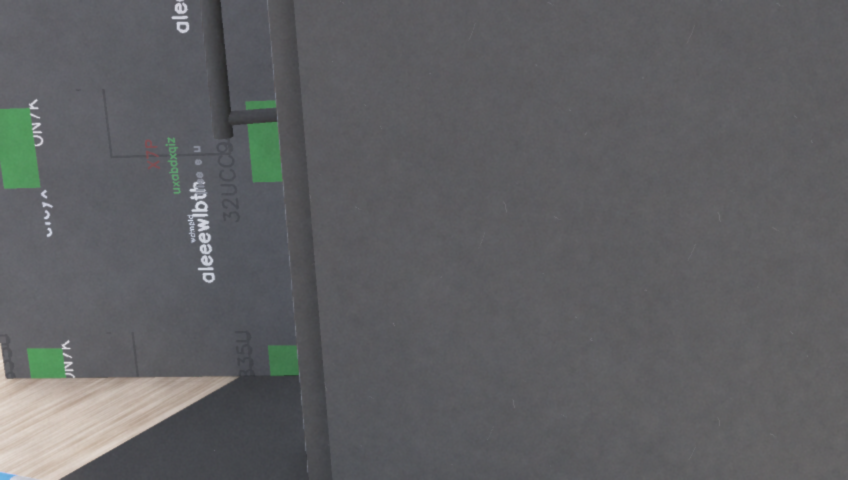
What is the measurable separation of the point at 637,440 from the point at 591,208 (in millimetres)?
110

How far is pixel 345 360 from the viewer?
753 mm

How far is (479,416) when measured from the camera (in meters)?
0.737

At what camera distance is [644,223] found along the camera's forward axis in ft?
2.232

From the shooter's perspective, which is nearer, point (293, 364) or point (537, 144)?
point (537, 144)

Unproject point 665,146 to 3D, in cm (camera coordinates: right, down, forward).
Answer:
(10.2, -3.9, 66.7)

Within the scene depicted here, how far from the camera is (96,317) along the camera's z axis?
105.0cm

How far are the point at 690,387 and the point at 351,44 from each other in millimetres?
213

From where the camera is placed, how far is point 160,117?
100.2 cm

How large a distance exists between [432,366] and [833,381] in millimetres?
182

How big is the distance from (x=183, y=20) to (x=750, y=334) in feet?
1.490

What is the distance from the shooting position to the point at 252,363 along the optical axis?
1.049 metres

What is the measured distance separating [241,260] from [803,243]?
46.0cm

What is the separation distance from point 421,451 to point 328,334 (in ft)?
0.234

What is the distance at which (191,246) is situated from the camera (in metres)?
1.027

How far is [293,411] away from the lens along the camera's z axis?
0.994m

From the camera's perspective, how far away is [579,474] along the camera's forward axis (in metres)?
0.729

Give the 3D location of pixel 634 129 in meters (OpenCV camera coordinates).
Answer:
(0.089, -0.047, 0.669)

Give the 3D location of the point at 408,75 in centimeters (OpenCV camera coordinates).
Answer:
(-0.7, -7.3, 69.6)
